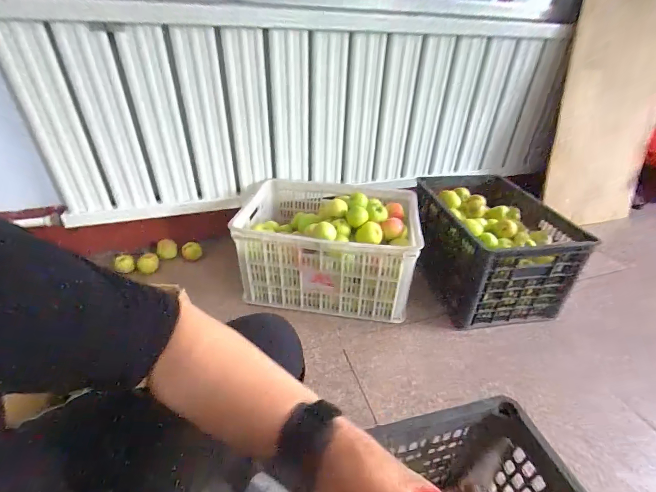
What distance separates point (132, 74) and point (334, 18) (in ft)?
2.112

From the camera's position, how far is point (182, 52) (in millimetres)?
1034

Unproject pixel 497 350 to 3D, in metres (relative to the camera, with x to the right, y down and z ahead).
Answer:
(0.473, 0.291, 0.925)

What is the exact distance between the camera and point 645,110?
1358mm

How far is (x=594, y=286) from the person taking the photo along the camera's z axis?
46.61 inches

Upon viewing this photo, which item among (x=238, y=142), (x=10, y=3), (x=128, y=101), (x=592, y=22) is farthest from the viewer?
(x=238, y=142)

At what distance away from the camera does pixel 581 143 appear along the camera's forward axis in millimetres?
1517

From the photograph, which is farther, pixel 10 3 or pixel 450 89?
pixel 450 89

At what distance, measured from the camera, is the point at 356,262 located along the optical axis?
2.966 feet

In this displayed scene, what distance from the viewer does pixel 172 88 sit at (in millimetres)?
1107

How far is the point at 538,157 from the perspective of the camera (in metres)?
1.600

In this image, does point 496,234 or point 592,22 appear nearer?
point 496,234

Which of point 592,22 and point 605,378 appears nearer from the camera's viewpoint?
point 605,378

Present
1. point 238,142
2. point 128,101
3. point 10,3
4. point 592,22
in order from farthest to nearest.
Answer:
point 238,142, point 592,22, point 128,101, point 10,3

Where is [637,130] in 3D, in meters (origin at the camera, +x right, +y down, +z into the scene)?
(1.328, -0.496, 1.416)

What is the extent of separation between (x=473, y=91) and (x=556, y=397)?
3.751ft

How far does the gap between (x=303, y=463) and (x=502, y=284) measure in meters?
0.851

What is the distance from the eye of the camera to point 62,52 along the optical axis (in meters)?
0.891

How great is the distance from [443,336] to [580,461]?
0.378m

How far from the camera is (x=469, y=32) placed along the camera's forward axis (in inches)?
44.02

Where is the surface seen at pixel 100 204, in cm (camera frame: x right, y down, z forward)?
(-78.2, -14.3, 113.5)

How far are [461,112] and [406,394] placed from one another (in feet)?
3.873

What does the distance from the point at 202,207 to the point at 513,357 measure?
1.089m
